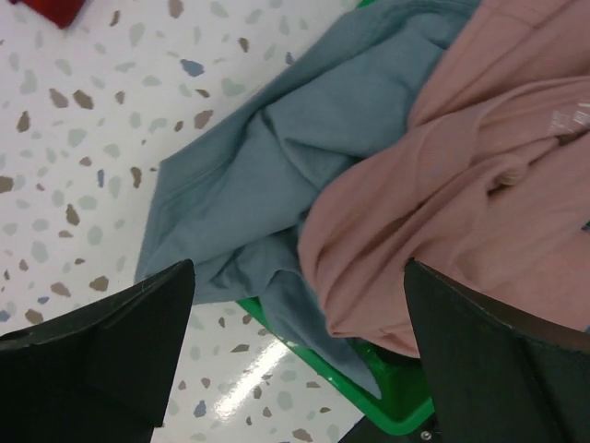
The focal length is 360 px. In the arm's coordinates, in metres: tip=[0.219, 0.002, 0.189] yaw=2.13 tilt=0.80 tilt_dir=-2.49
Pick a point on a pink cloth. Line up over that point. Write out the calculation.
Pink cloth: pixel (480, 194)
Where the gripper would land: (310, 248)
Gap right in the image ≈ 0.078 m
Gap up in the image ≈ 0.032 m
Image right, in the arm's axes = (cos(yaw), sin(yaw)) = (cos(2.13), sin(2.13)) = (-0.531, 0.848)
Image up, in the arm's axes = (-sin(yaw), cos(yaw)) = (-0.848, -0.531)
Move = gap right × image right + gap up × image up = 0.078 × (-0.531, 0.848) + 0.032 × (-0.848, -0.531) = (-0.069, 0.049) m
New position = tip + move = (0.219, 0.002) + (-0.069, 0.049) = (0.150, 0.051) m
Distance to move = √((-0.069)² + 0.049²) = 0.085 m
Lined up before moving (within 0.02 m)? 0.085 ≥ 0.02, so no
